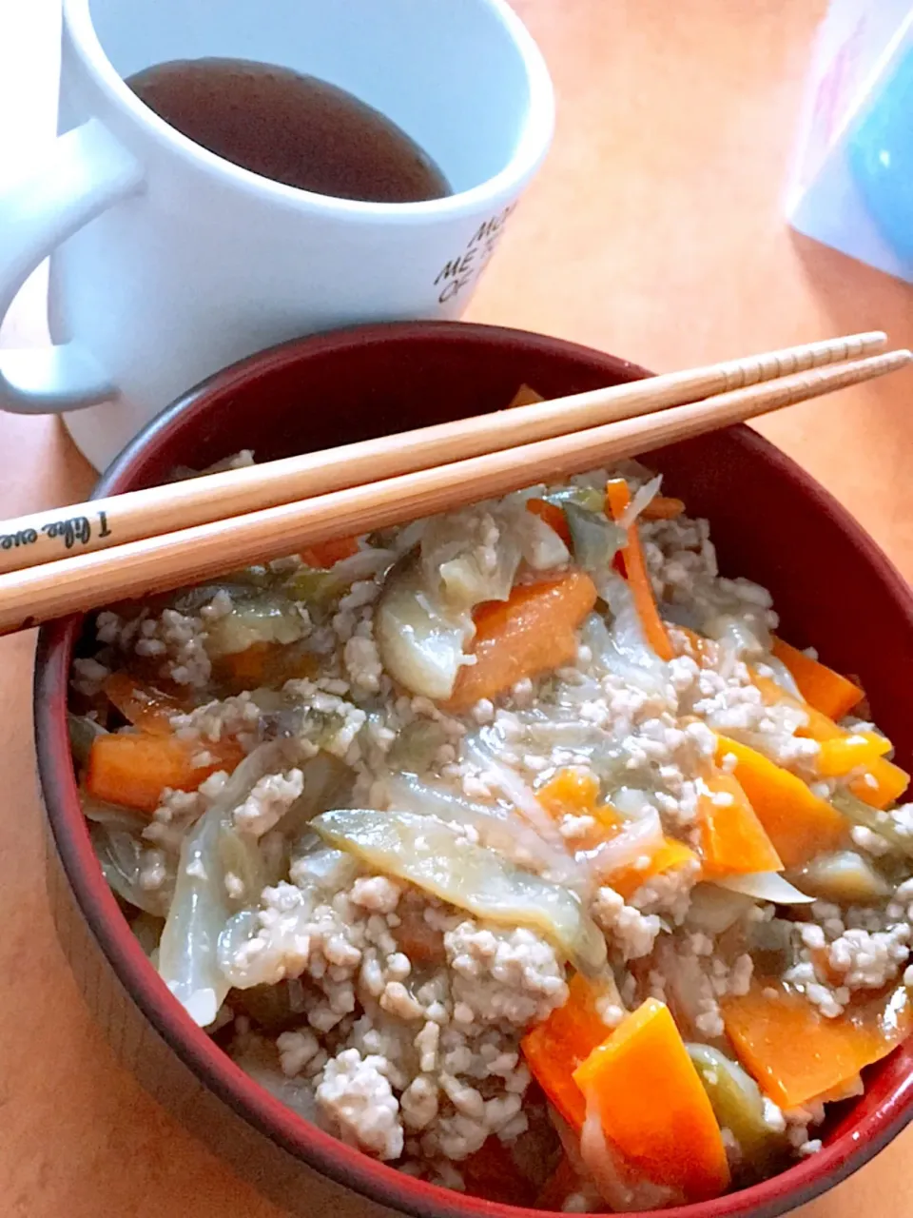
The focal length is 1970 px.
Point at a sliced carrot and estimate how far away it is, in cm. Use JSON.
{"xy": [656, 1104], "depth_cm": 29.1}
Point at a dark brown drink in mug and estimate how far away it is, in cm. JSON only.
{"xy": [290, 129], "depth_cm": 34.6}
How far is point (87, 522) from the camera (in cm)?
28.3
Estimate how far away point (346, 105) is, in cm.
35.3
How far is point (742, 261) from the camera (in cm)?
44.9
